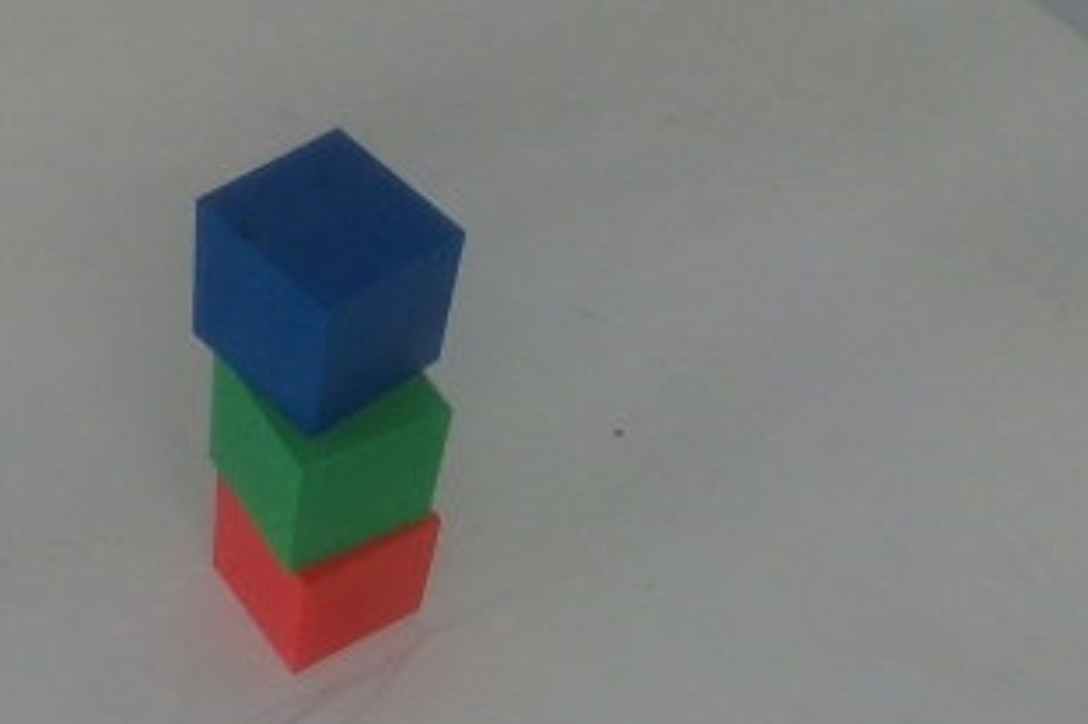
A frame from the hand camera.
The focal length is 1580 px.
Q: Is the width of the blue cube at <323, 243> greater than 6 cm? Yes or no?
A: Yes.
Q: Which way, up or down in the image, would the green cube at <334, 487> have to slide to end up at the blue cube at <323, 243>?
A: up
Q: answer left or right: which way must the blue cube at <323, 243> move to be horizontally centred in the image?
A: right
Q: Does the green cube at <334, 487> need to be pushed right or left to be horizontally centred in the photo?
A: right
